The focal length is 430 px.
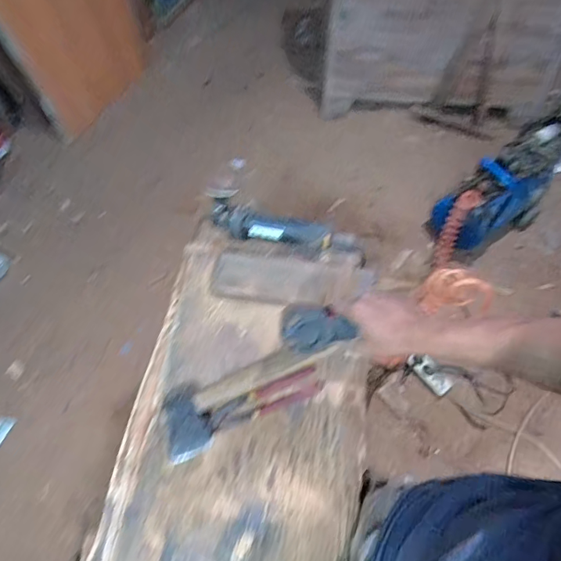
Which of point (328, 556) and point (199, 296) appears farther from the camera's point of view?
point (199, 296)

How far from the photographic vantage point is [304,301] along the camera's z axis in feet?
2.723

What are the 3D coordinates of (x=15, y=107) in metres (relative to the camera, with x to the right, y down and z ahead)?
(-1.384, -0.907, 2.239)

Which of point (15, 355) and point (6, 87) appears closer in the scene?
point (15, 355)

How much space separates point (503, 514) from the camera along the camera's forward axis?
34.3cm

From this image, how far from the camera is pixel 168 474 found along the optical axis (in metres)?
0.708

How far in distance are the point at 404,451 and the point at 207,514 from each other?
2.844ft

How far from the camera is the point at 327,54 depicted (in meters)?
2.179

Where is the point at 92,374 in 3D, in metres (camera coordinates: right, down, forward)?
(-0.736, 0.369, 1.671)

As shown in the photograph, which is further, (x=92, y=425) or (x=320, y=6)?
(x=320, y=6)

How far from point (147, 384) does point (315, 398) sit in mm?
317

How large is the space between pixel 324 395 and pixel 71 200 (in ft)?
6.051

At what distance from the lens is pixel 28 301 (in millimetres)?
1660

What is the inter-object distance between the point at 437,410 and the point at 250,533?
90.5 centimetres

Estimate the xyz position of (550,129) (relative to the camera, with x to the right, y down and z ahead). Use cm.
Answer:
(99.9, -56.0, 158.4)

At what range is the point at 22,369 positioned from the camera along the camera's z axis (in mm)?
1617

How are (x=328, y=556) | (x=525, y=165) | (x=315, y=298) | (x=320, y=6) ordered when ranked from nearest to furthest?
(x=328, y=556) → (x=315, y=298) → (x=525, y=165) → (x=320, y=6)

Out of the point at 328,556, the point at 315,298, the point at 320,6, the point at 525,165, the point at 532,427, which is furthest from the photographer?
the point at 320,6

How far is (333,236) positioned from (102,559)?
0.696 meters

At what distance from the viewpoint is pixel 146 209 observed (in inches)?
81.34

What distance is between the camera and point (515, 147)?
5.089ft

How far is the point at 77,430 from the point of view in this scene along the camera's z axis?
63.89 inches

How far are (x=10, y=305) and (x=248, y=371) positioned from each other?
4.396ft
